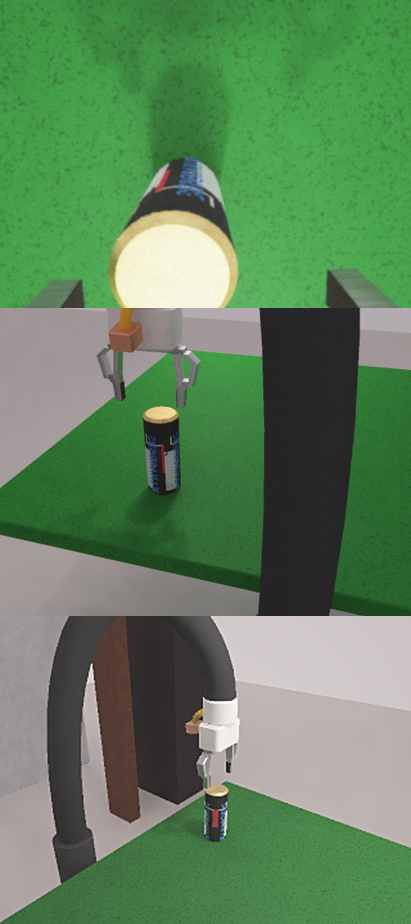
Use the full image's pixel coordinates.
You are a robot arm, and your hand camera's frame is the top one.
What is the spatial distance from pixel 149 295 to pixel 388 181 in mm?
223

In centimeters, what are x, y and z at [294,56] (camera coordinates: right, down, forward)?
(6.8, -7.5, 24.2)

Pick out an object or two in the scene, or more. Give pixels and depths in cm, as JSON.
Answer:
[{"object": "can", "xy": [176, 251], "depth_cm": 12.2}]

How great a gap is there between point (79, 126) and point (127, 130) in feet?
0.124

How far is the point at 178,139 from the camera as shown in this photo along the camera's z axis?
0.250 meters

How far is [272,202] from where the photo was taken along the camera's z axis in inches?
10.22

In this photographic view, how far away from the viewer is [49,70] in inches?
9.43

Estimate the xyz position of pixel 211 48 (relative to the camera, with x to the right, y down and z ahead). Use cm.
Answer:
(0.5, -8.0, 23.9)

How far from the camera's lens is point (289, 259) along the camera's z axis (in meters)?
0.268

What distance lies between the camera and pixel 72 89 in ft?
0.794

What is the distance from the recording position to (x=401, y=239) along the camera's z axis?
0.267 meters

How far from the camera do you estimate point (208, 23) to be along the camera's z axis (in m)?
0.236

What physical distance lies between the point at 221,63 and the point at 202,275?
0.545 feet

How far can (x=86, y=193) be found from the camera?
255mm
